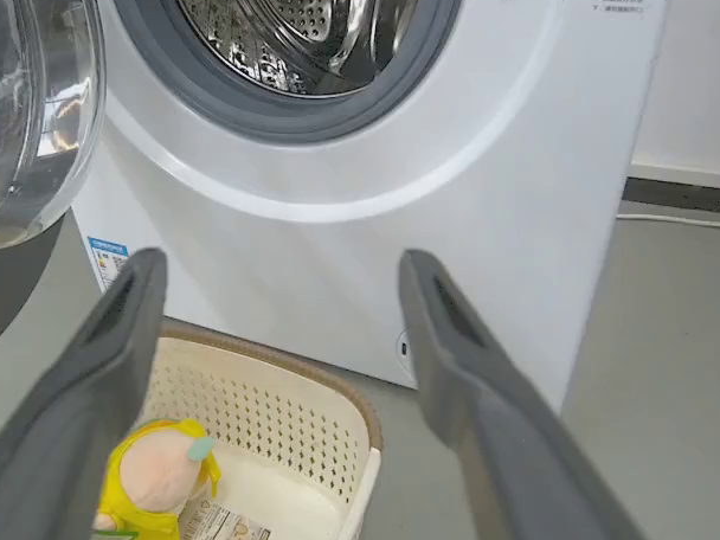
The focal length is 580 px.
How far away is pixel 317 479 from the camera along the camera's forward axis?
60.6 cm

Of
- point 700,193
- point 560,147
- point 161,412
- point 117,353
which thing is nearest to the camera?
point 117,353

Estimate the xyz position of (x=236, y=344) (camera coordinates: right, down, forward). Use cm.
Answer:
(-12.0, 7.2, 56.1)

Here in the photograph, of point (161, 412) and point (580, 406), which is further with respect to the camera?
point (580, 406)

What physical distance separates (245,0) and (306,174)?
341 millimetres

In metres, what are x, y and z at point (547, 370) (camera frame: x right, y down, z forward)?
(0.178, 0.095, 0.600)

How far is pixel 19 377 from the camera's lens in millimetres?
734

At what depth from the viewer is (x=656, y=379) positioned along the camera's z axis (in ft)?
2.45

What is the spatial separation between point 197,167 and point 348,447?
32.8 cm

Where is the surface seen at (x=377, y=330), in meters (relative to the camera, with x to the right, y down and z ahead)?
(0.018, 0.066, 0.650)

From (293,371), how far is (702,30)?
0.76m

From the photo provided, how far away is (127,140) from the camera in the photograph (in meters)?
0.61

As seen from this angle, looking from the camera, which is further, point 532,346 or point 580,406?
point 580,406

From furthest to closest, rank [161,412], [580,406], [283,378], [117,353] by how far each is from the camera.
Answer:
1. [580,406]
2. [161,412]
3. [283,378]
4. [117,353]

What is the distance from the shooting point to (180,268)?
703mm

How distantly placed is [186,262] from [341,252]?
0.703 feet

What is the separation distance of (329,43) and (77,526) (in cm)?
89.4

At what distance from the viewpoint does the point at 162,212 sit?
655 mm

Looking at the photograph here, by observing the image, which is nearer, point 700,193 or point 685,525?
point 685,525

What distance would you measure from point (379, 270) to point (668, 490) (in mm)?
360

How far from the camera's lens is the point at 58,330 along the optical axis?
797mm

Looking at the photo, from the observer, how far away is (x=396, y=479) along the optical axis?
0.64 meters

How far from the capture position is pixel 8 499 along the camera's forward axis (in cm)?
6.3
